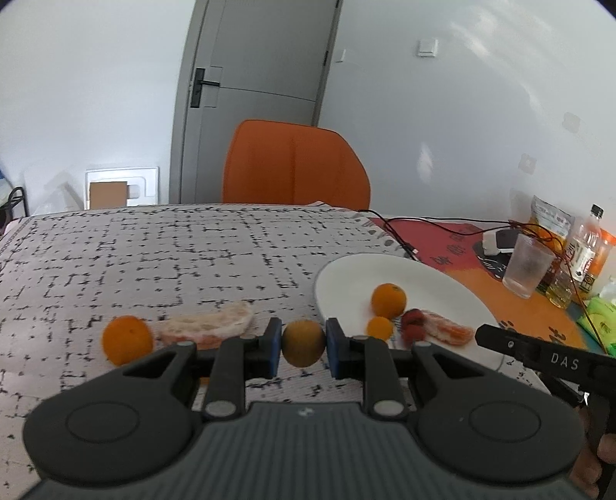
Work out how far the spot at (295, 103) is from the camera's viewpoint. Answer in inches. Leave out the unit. 61.5
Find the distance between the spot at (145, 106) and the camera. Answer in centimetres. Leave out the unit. 121.7
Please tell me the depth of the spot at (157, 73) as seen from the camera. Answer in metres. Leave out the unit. 1.149
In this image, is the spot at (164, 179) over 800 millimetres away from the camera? yes
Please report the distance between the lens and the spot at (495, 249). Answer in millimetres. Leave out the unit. 544
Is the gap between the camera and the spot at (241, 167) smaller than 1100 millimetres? yes
